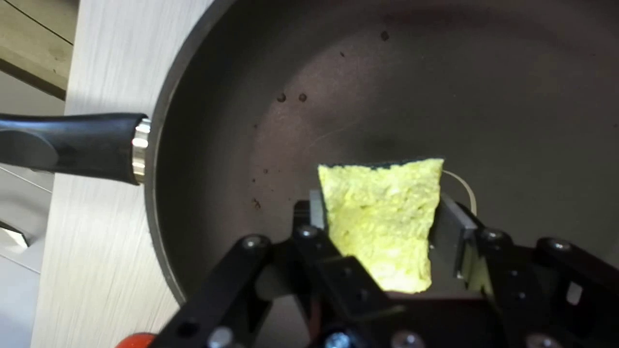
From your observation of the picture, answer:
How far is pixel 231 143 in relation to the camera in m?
0.227

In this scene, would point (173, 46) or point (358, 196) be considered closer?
point (358, 196)

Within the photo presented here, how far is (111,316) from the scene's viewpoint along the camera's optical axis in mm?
324

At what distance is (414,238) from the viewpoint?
0.152 m

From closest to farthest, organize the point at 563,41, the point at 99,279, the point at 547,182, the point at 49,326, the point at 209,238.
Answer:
the point at 563,41 → the point at 547,182 → the point at 209,238 → the point at 99,279 → the point at 49,326

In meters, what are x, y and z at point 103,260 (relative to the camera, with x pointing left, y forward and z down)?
(0.172, 0.296, 0.072)

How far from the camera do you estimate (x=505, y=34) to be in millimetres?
182

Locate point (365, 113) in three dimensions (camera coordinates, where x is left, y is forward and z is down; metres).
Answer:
(-0.033, 0.209, -0.036)

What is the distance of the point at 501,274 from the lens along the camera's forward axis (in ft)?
0.304

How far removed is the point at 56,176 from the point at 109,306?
0.419ft

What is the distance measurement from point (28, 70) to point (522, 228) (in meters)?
1.477

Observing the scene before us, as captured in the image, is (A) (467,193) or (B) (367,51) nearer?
(B) (367,51)

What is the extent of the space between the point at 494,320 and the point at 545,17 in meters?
0.164

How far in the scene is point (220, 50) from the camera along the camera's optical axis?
6.74 inches

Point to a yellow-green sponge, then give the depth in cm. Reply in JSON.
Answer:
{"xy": [381, 222], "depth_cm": 15.0}

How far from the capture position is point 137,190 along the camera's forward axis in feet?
0.855

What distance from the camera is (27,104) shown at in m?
1.107

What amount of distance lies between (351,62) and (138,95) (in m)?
0.139

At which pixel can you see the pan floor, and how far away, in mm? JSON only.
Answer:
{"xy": [483, 107], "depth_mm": 198}
